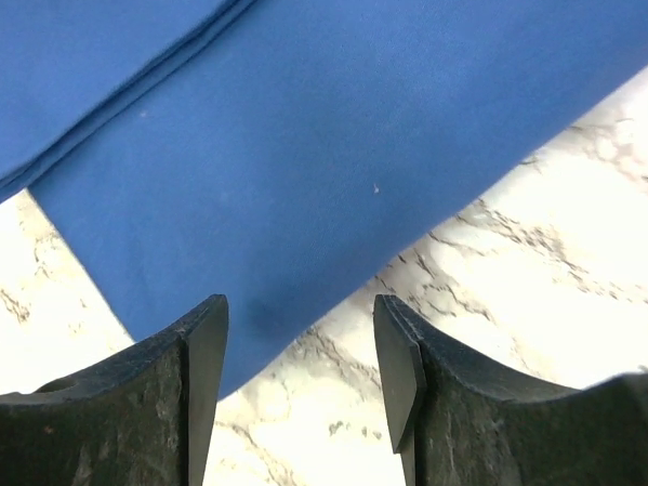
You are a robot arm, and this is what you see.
Q: Depth-wise, point (609, 330) or point (41, 377): which comes first?
A: point (609, 330)
Q: Could you estimate how far point (127, 116) is from the camera? I need it in cm.
A: 18.3 cm
Q: Is point (613, 113) further back in the scene than point (287, 359)? Answer yes or no.
A: no
